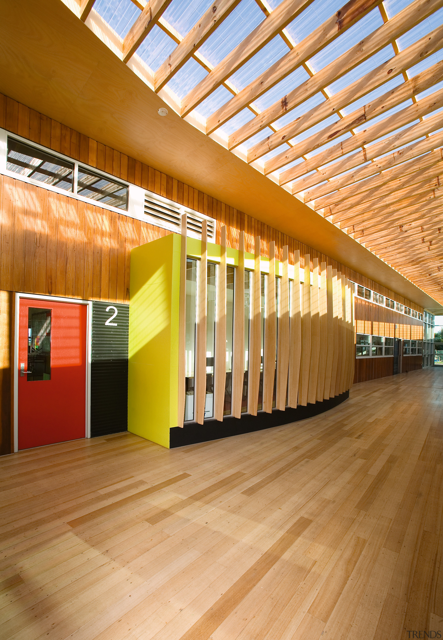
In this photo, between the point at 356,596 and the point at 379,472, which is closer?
the point at 356,596

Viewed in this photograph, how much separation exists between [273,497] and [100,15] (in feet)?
18.1

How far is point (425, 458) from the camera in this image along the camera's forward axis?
14.9 feet

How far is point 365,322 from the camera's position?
47.4ft

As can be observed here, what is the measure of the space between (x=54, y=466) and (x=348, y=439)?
4.48m

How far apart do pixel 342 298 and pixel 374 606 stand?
752 centimetres

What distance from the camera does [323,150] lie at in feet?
18.5

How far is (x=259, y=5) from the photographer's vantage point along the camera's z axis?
3232mm

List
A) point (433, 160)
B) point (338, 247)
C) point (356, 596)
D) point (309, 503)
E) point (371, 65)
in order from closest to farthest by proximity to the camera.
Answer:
point (356, 596), point (309, 503), point (371, 65), point (433, 160), point (338, 247)

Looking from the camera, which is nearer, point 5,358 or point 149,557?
point 149,557

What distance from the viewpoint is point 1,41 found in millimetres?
3578

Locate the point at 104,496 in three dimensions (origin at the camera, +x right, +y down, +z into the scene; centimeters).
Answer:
(-120, 180, 324)

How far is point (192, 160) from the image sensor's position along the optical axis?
5852 mm

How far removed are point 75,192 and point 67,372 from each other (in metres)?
2.88

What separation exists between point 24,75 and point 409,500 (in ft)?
22.1

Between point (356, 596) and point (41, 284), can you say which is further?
point (41, 284)

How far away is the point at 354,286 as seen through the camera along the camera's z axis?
1364 centimetres

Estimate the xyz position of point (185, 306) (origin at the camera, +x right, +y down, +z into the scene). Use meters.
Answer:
(-0.56, -0.21, 4.89)

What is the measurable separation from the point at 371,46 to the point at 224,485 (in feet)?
16.8

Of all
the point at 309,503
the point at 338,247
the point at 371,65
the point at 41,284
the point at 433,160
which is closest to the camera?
the point at 309,503

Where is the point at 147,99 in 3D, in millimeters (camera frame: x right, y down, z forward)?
(-1019, -3030, 4352)

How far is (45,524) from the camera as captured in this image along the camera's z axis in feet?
9.04

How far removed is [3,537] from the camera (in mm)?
2570
